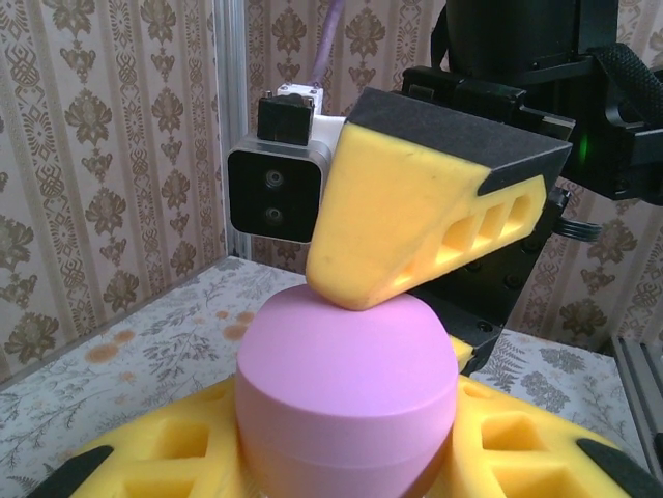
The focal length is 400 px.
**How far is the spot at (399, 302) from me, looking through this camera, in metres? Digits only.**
0.084

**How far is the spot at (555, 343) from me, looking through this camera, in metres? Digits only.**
0.625

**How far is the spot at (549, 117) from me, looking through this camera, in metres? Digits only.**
0.125

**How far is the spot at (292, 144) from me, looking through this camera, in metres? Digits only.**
0.172

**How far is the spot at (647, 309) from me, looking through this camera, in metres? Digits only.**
0.616

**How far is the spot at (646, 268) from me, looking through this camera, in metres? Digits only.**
0.597

